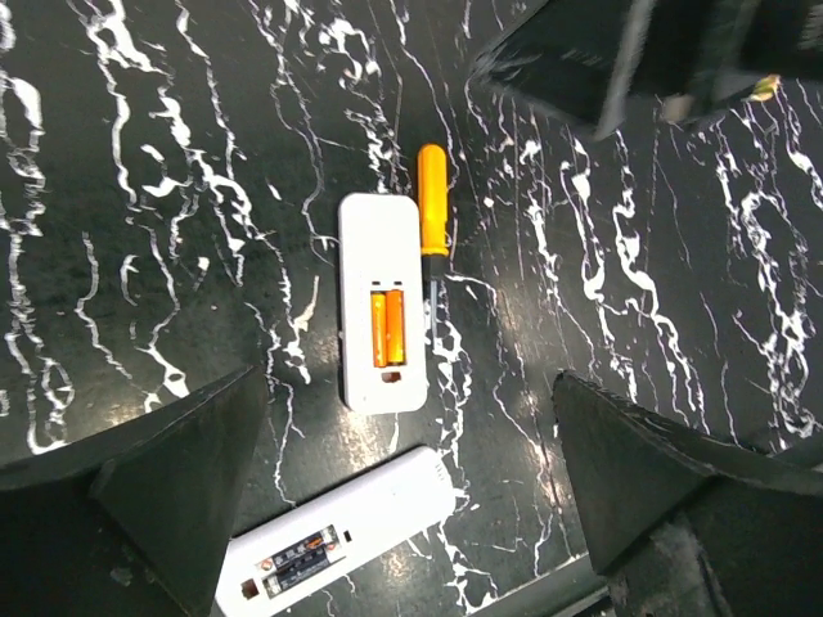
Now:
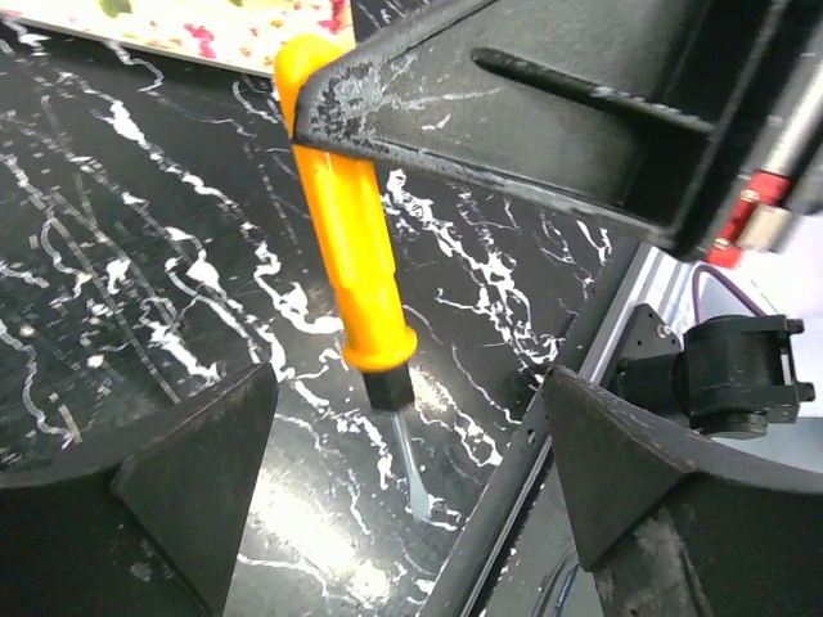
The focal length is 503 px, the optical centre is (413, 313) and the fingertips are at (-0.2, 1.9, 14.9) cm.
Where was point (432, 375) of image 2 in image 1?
[698, 376]
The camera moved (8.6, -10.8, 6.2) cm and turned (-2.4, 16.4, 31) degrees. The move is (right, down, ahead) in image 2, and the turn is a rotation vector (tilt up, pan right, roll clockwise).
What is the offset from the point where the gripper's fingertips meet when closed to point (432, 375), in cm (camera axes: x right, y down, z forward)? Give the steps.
Match in image 1: (698, 376)
Lens distortion: small
With the camera's turn undone = (698, 376) rotated by (2.4, -16.4, -31) degrees = (524, 247)
Parallax in y = 247 - 375 = -128 px
Pixels from centre = 247 - 313 = -66 px
Depth = (focal length · move down - pixels from centre · move ahead) / parallax = (503 · (-10.8) - (-66) · 6.2) / (-128) = (-5432.4 - (-409.2)) / (-128) = -5023.2 / (-128) = 39.2 cm
Right of the camera = (x - centre x) · depth / focal length = (432 - 413) · 39.2 / 503 = 1.5 cm
Down from the camera = (y - centre y) · depth / focal length = (375 - 313) · 39.2 / 503 = 4.8 cm
From the fingertips = (right, down, depth) - fingertips = (1.5, 4.8, 39.2) - (-0.2, 1.9, 14.9) = (1.7, 2.9, 24.3) cm
Between the fingers? no
